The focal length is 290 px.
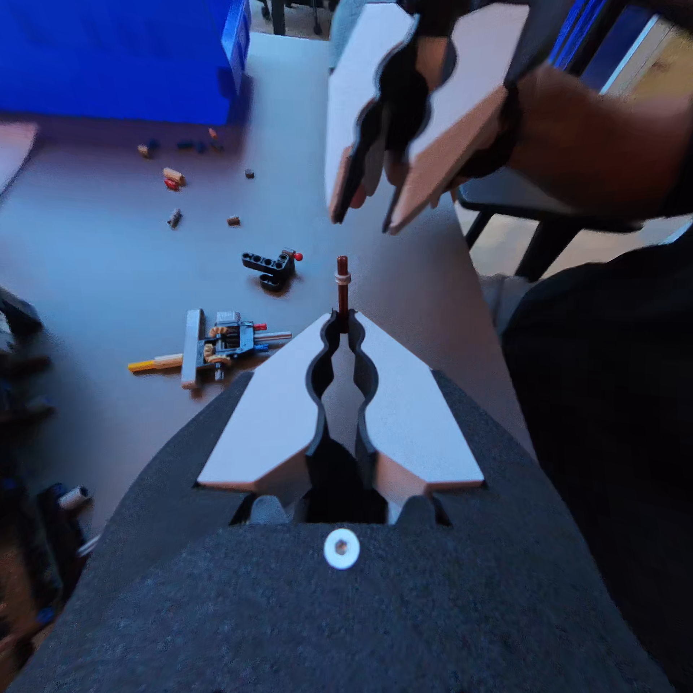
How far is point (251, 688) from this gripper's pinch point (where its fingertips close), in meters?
0.130

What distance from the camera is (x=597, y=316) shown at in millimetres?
233

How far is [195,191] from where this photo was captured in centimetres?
24.9

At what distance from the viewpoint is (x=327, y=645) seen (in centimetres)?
4.0

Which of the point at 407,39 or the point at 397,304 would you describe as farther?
the point at 397,304

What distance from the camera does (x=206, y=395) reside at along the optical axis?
0.553 ft

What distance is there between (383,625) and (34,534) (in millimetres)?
162

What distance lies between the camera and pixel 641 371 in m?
0.195

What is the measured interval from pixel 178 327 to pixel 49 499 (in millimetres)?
102

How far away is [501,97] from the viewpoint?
4.22 inches

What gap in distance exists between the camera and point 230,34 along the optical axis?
0.937 feet

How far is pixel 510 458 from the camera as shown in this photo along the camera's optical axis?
0.069 meters

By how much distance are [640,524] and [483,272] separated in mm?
1228

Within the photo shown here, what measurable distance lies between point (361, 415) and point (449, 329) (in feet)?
0.486

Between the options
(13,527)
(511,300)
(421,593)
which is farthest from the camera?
(511,300)

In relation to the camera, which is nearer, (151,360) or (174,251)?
(151,360)

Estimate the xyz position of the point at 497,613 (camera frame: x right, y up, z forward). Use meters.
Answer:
(0.022, -0.039, 0.043)

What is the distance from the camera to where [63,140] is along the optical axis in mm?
261

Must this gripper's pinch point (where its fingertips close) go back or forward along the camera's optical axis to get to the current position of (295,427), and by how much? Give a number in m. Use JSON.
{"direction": "back", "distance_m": 0.076}

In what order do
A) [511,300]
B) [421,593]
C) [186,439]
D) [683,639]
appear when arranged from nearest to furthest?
1. [421,593]
2. [186,439]
3. [683,639]
4. [511,300]

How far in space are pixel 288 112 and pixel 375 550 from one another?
1.345 ft

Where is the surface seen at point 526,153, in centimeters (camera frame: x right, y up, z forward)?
(14.5, 15.5, 23.4)

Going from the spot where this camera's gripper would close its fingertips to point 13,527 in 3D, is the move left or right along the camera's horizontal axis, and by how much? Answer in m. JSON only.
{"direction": "left", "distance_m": 0.131}

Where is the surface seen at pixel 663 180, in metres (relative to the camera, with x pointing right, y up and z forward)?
(0.272, 0.142, 0.249)

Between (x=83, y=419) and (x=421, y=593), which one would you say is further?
(x=83, y=419)

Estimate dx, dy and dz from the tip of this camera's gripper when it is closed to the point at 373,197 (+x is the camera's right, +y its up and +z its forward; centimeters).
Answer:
(2.5, 12.3, 11.7)

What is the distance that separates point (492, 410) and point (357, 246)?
15.7cm
